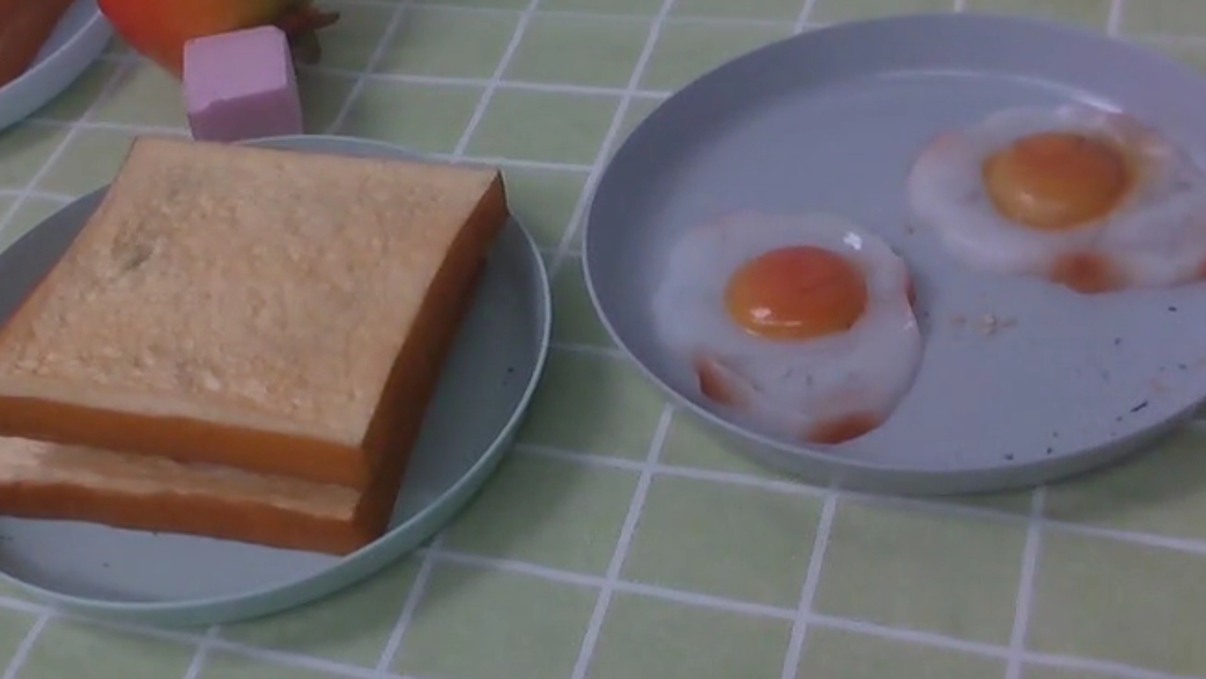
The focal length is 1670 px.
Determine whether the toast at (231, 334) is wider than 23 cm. no
